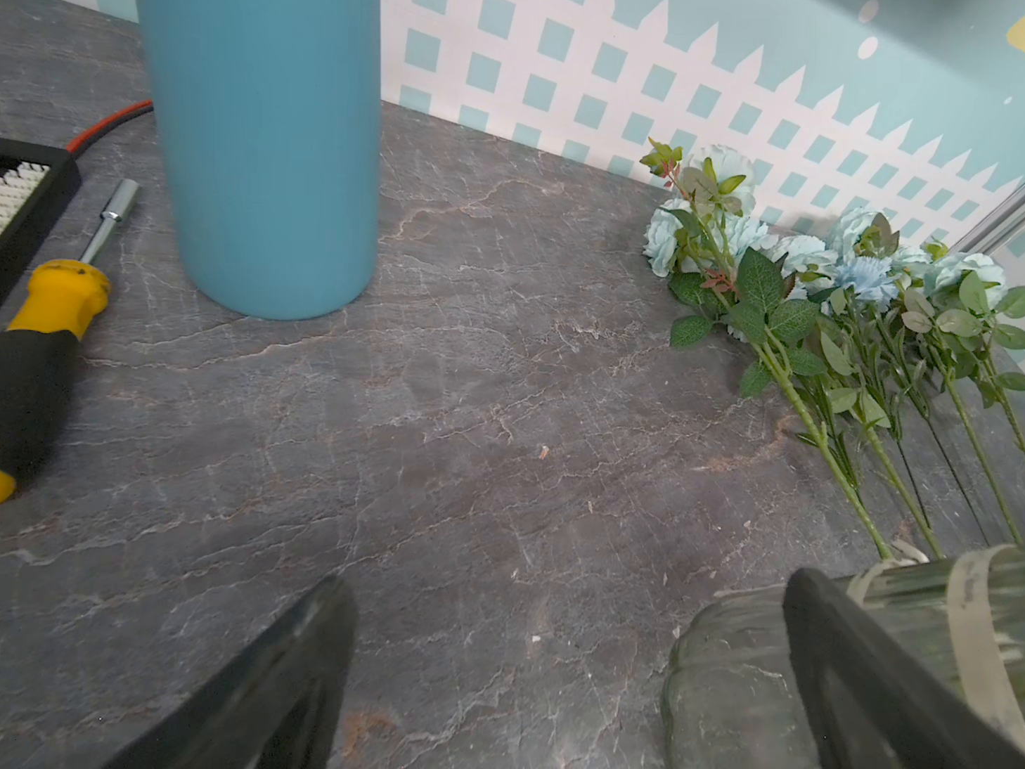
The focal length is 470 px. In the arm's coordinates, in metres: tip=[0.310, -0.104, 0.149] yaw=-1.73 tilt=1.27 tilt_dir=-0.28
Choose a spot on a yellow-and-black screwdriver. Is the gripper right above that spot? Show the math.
Yellow-and-black screwdriver: at (15, 377)
Where the gripper would land: (442, 716)
Offset right in the image: about -0.183 m
Offset up in the image: about 0.083 m
Image right, in the arm's axes = (cos(yaw), sin(yaw)) = (cos(-1.73), sin(-1.73)) = (-0.159, -0.987)
Image up, in the arm's axes = (-sin(yaw), cos(yaw)) = (0.987, -0.159)
Move = offset right * image right + offset up * image up = -0.183 * (-0.159, -0.987) + 0.083 * (0.987, -0.159) = (0.111, 0.167) m
New position = tip + move = (0.310, -0.104) + (0.111, 0.167) = (0.421, 0.063) m
Length of the move = sqrt(0.111^2 + 0.167^2) = 0.201 m
Lined up (within 0.02 m)? 0.201 >= 0.02, so no
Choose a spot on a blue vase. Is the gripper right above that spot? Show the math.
Blue vase: at (259, 3)
Where the gripper would land: (442, 716)
Offset right in the image: about -0.121 m
Offset up in the image: about 0.157 m
Image right, in the arm's axes = (cos(yaw), sin(yaw)) = (cos(-1.73), sin(-1.73)) = (-0.159, -0.987)
Image up, in the arm's axes = (-sin(yaw), cos(yaw)) = (0.987, -0.159)
Move = offset right * image right + offset up * image up = -0.121 * (-0.159, -0.987) + 0.157 * (0.987, -0.159) = (0.174, 0.094) m
New position = tip + move = (0.310, -0.104) + (0.174, 0.094) = (0.484, -0.010) m
Length of the move = sqrt(0.174^2 + 0.094^2) = 0.198 m
Lined up (within 0.02 m)? 0.198 >= 0.02, so no
